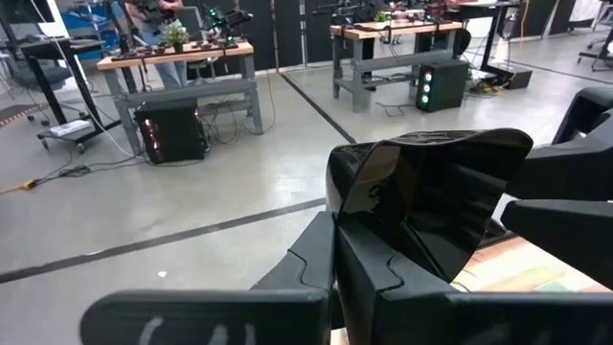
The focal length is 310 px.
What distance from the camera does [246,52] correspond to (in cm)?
259.9

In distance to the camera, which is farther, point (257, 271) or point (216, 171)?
point (216, 171)

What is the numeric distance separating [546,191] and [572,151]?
22mm

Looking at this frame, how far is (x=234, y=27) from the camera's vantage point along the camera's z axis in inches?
111.63

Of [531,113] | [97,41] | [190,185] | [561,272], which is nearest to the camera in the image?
[561,272]

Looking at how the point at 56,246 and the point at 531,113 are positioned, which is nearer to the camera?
the point at 56,246

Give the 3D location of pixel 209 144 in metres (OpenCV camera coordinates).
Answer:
(-0.937, -0.291, 2.929)

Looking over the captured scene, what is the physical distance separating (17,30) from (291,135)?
2.316 metres

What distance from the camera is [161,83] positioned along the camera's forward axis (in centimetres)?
292.1

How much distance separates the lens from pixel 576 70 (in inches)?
173.51

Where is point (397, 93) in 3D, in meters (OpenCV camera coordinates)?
(1.141, -1.040, 3.948)

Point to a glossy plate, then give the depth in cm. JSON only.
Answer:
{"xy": [432, 195], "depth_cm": 12.8}

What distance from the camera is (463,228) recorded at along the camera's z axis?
13.2 cm

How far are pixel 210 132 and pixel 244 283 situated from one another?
1.810 meters

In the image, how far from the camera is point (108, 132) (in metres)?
3.189

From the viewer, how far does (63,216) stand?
2.127 m

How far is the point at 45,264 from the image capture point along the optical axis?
69.11 inches

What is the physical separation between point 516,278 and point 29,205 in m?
2.966
